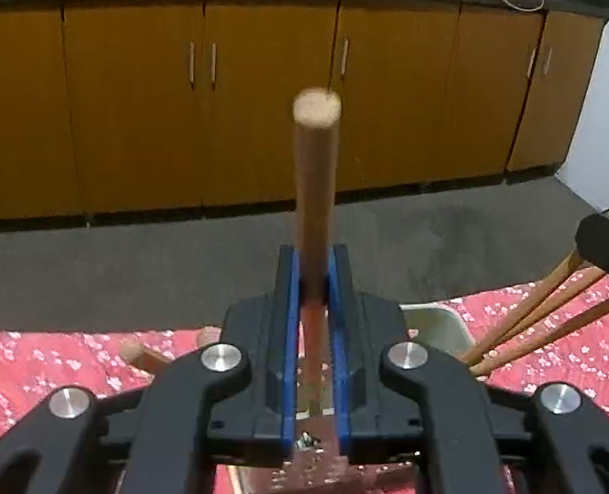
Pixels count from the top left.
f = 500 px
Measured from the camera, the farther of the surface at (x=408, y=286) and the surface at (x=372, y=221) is the surface at (x=372, y=221).
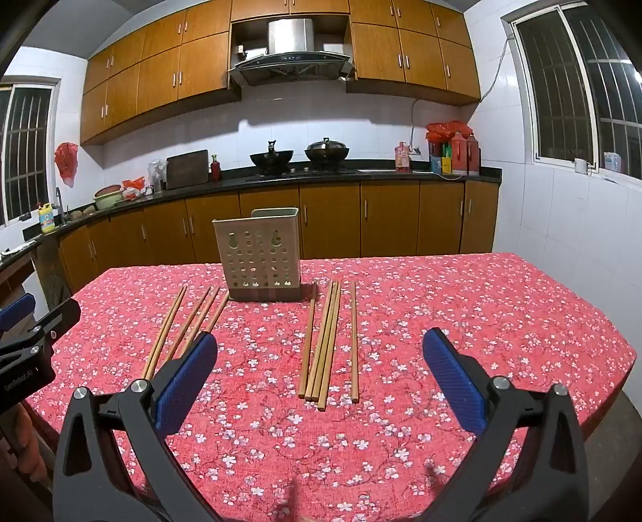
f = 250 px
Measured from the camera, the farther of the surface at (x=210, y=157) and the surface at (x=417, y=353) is the surface at (x=210, y=157).
